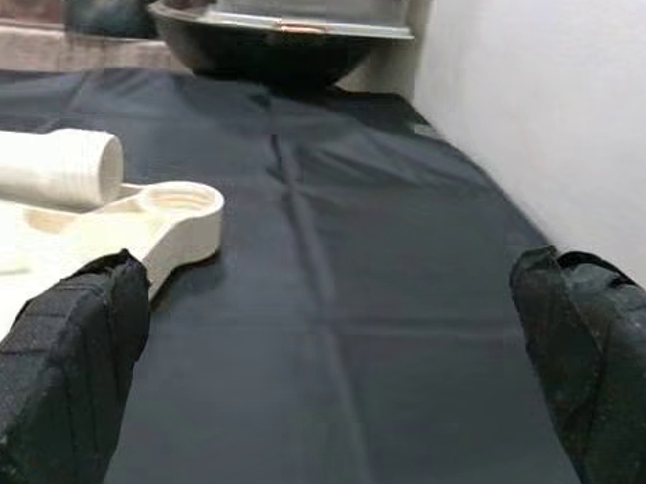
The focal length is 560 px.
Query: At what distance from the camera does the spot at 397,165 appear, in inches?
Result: Maybe 20.6 in.
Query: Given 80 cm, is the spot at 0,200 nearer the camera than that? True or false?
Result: True.
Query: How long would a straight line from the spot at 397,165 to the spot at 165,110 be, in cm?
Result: About 26.7 cm, straight-line.
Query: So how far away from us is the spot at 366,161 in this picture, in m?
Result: Roughly 0.526 m from the viewpoint.
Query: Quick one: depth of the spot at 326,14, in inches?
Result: Approximately 27.3 in.
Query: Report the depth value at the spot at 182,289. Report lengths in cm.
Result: It's about 31.3 cm away.
